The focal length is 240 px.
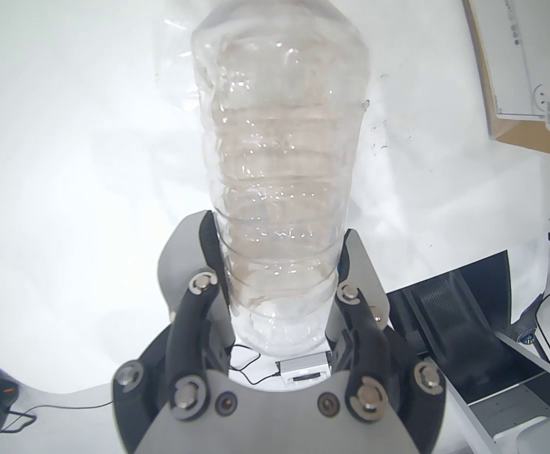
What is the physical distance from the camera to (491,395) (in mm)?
562

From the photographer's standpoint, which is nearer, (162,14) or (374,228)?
(162,14)

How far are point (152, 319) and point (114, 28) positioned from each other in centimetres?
19.3

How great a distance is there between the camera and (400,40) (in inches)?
4.86

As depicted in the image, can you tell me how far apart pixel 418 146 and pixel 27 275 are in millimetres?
299

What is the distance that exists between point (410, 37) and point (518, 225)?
155 millimetres

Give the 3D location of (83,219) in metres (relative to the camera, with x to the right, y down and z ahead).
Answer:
(-0.129, -0.005, 0.159)

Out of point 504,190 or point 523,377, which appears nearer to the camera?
point 504,190

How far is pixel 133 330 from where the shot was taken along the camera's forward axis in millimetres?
199

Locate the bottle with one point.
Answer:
[278,119]

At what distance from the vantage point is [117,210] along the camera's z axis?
0.157 metres

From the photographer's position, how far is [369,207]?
167 mm

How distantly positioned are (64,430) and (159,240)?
2273 mm

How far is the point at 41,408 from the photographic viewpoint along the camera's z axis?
1.305m

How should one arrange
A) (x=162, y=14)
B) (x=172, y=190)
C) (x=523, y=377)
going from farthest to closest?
(x=523, y=377) → (x=172, y=190) → (x=162, y=14)

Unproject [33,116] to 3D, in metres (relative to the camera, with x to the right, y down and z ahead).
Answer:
(-0.137, -0.063, 0.129)

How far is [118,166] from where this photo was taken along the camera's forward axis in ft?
0.474

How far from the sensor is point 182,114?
0.134 metres
